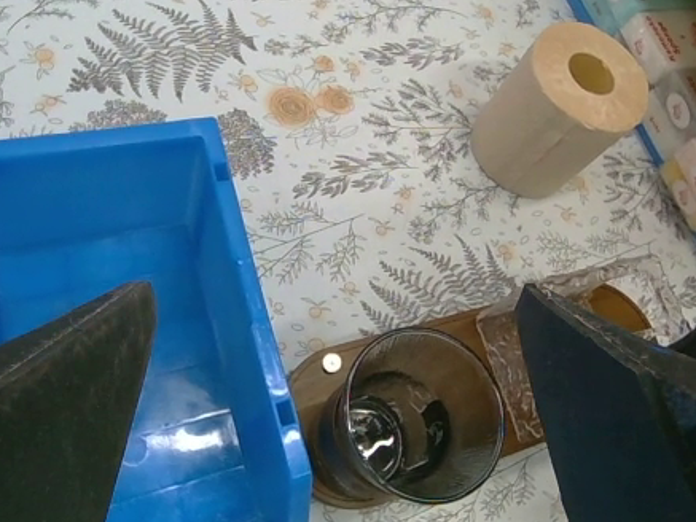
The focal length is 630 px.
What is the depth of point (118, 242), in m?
0.424
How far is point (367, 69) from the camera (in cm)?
55.8
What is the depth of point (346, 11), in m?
0.582
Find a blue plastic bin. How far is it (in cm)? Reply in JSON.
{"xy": [34, 226], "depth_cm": 38.2}
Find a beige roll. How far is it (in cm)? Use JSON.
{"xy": [575, 93], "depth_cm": 46.3}
